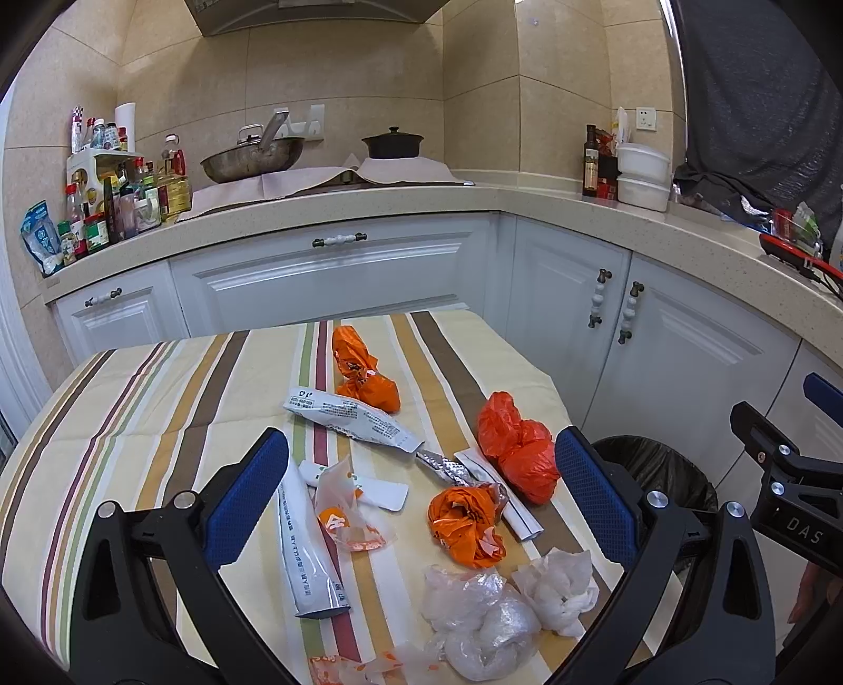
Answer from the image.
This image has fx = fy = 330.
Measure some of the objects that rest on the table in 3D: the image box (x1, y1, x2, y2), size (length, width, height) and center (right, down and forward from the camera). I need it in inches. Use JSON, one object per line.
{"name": "clear plastic bag", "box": [315, 457, 394, 552], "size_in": [2.0, 1.5, 1.8], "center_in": [-1.8, 4.3, 7.4]}
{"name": "orange plastic bag", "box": [428, 484, 506, 569], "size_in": [1.8, 1.7, 1.6], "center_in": [1.1, 4.7, 6.9]}
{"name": "red plastic bag", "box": [478, 392, 521, 458], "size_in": [1.9, 1.2, 1.7], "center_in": [2.4, 2.9, 9.9]}
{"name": "white plastic packet", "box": [283, 386, 423, 453], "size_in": [5.0, 0.9, 1.3], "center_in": [-2.4, 2.8, 10.6]}

